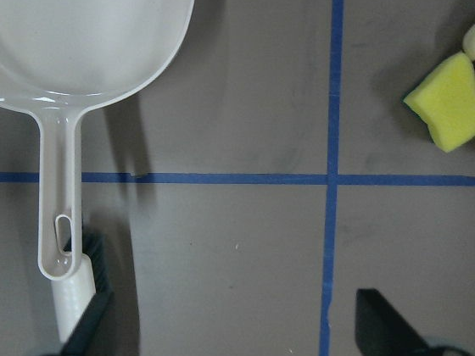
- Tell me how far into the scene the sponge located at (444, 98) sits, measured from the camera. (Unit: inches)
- The camera sees the sponge located at (444, 98) at a depth of 12.5 inches.
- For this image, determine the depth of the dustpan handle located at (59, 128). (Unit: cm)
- From the viewpoint of this photo, the dustpan handle located at (59, 128) is 31.1 centimetres away.
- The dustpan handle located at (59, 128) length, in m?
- The object referred to as the dustpan handle located at (59, 128) is roughly 0.128 metres long.
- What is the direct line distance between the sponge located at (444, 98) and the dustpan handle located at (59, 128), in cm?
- A string stretched from the sponge located at (444, 98) to the dustpan handle located at (59, 128) would measure 30.9 centimetres.
